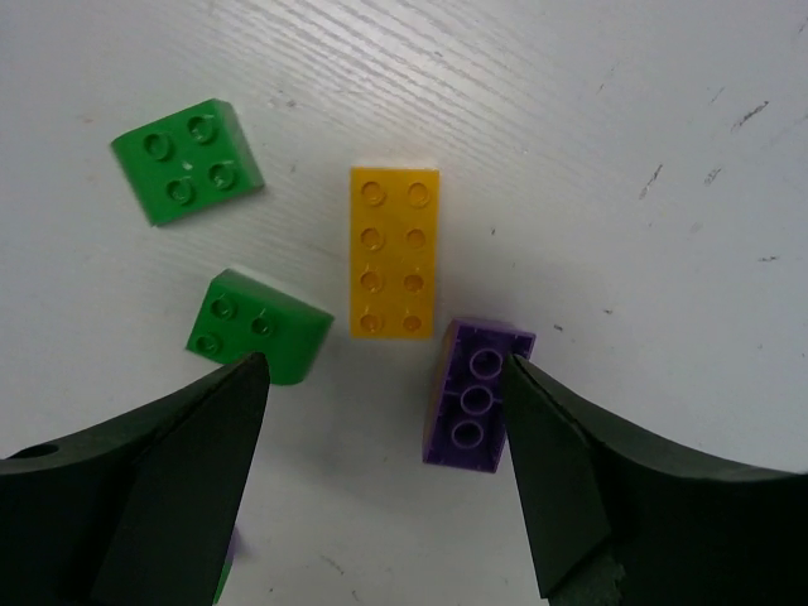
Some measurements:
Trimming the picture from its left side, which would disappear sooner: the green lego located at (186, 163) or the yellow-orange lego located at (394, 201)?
the green lego
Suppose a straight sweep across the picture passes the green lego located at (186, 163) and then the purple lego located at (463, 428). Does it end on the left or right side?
right
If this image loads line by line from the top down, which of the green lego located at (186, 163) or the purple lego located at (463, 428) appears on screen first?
the green lego
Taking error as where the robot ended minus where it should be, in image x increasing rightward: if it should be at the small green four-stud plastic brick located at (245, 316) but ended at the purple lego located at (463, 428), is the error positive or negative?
positive
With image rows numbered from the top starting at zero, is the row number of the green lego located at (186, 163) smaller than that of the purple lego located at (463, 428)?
yes
